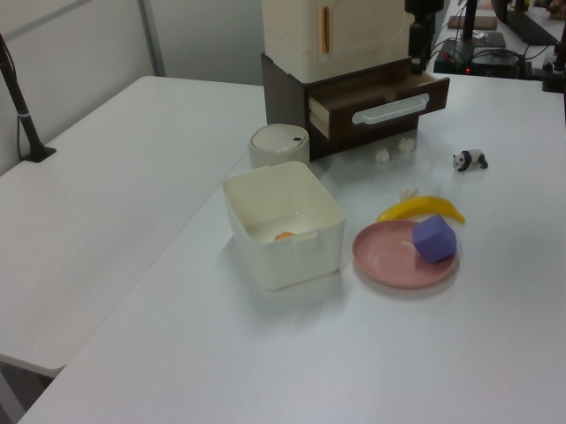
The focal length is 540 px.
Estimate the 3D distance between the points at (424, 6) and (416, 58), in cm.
9.7
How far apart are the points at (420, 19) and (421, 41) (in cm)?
4.7
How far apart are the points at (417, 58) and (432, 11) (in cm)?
9.0
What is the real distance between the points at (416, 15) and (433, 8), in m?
0.034
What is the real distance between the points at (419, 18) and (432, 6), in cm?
3.0
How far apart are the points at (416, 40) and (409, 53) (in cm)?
2.8
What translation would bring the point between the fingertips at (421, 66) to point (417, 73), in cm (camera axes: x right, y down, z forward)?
-1.7, 2.5, -3.9
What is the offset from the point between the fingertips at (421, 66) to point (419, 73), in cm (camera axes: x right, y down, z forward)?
-1.4, 2.5, -4.0
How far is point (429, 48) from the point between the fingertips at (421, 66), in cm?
5.1
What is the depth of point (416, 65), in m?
1.071
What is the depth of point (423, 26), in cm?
101.6
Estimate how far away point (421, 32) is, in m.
1.020
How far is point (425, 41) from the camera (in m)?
1.055
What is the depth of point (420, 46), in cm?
103.2
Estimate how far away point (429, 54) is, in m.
1.149
